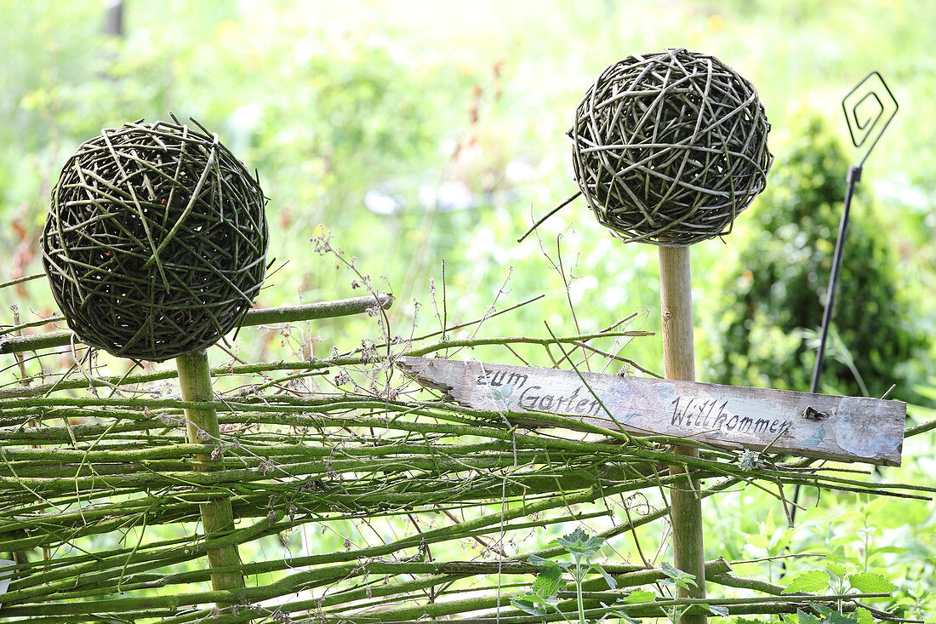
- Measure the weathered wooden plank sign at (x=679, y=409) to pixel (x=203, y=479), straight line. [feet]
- 2 ft
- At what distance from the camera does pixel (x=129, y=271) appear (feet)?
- 4 ft
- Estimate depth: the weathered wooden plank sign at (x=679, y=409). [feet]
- 4 ft
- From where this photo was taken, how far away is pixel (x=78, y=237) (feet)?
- 4 ft
